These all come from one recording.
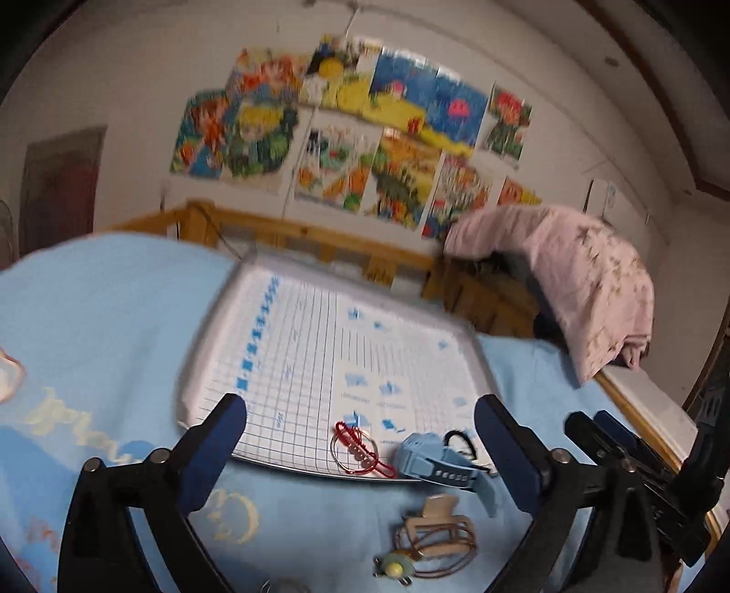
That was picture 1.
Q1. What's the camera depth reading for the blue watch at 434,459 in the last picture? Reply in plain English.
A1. 203 millimetres, roughly.

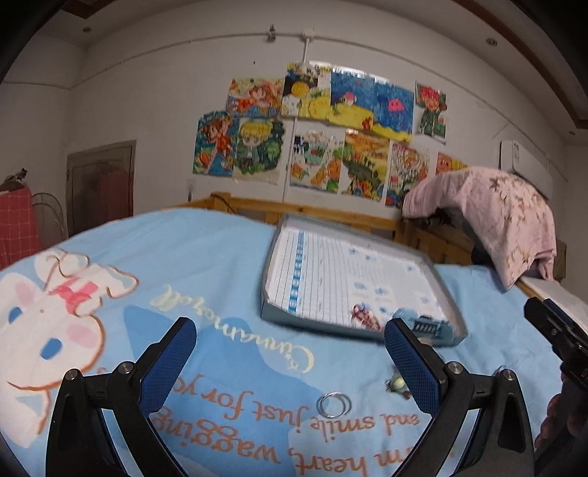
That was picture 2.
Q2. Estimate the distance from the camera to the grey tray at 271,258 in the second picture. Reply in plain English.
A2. It's roughly 346 millimetres from the lens.

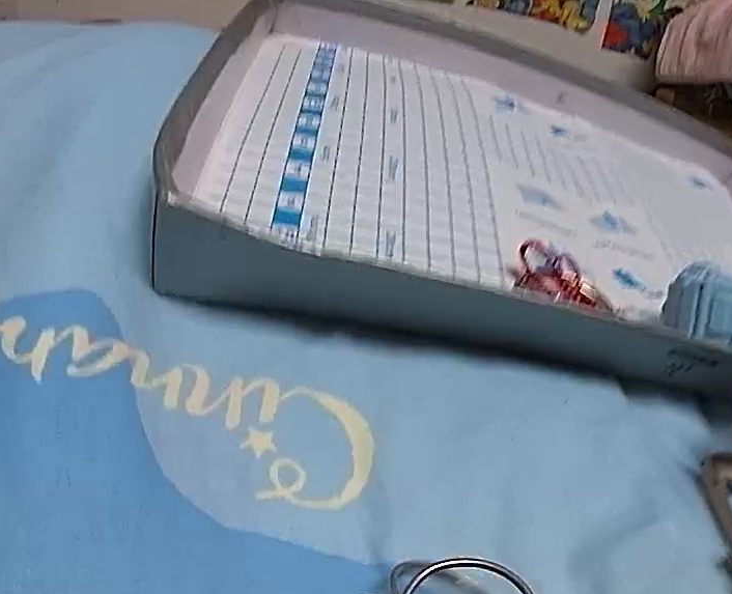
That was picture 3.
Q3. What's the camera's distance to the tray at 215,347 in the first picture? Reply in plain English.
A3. About 239 millimetres.

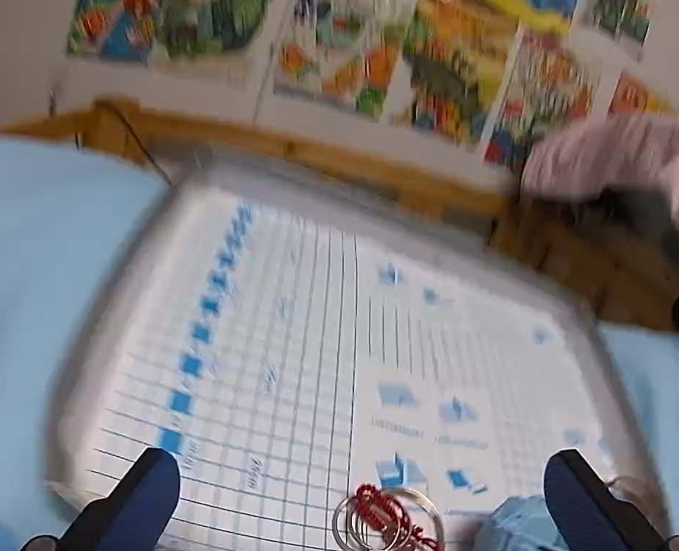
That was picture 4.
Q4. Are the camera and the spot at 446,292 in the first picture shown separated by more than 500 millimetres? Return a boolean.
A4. True

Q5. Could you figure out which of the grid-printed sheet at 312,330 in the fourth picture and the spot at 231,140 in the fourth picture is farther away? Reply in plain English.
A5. The spot at 231,140 in the fourth picture lies farther out.

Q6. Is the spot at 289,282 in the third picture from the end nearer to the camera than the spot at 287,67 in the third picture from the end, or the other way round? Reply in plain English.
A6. Should be the spot at 289,282 in the third picture from the end.

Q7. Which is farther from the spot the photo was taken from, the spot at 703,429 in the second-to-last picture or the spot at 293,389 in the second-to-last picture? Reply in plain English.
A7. The farther one is the spot at 703,429 in the second-to-last picture.

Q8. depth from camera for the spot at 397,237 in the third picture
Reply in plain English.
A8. 244 millimetres.

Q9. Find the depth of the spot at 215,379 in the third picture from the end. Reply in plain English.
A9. Close to 171 millimetres.

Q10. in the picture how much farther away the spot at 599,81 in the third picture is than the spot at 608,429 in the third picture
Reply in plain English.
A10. The spot at 599,81 in the third picture is 212 millimetres farther back.

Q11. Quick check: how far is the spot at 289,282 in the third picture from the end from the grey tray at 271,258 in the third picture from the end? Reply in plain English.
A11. approx 46 millimetres

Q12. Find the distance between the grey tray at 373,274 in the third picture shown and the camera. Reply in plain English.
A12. I'd estimate 186 millimetres.

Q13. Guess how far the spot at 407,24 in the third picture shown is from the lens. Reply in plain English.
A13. 378 millimetres from the camera.

